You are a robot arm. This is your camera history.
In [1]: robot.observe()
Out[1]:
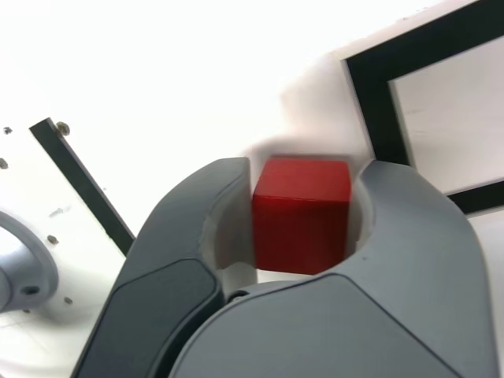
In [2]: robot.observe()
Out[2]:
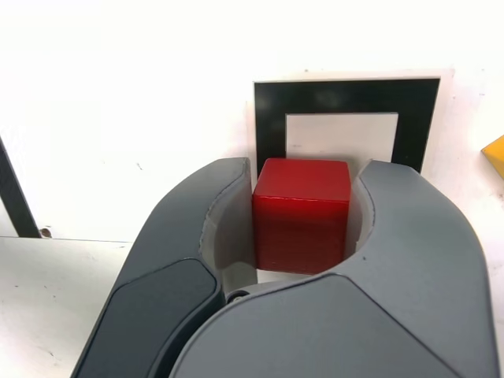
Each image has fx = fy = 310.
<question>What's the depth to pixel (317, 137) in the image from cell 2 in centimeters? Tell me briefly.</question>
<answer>It's about 17.9 centimeters away.</answer>
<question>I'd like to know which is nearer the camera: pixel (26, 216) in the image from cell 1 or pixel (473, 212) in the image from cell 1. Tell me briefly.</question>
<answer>I'd say pixel (473, 212) in the image from cell 1.</answer>
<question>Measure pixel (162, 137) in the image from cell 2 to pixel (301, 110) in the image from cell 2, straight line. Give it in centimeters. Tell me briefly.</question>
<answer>My estimate is 8.5 centimeters.</answer>
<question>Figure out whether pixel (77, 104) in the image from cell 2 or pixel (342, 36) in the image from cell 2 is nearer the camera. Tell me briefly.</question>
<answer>Pixel (342, 36) in the image from cell 2 is in front.</answer>
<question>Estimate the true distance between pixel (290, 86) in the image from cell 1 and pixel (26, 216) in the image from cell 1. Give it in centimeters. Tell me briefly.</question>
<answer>About 22.1 centimeters.</answer>
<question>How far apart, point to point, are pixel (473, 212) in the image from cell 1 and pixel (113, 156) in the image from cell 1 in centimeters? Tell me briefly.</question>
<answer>Just about 21.7 centimeters.</answer>
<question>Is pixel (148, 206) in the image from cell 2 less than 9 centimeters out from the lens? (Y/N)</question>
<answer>N</answer>
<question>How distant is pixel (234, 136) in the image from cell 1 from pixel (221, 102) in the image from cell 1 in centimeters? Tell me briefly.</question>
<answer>The distance is about 2.0 centimeters.</answer>
